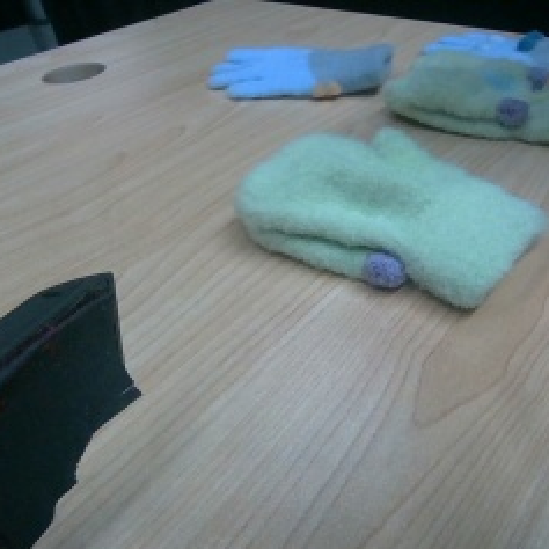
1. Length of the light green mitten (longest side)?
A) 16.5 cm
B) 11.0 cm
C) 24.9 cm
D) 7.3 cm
B
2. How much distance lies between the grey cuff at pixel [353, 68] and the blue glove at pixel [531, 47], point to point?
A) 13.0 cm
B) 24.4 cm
A
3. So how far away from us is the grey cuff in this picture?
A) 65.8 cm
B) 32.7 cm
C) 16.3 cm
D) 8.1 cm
B
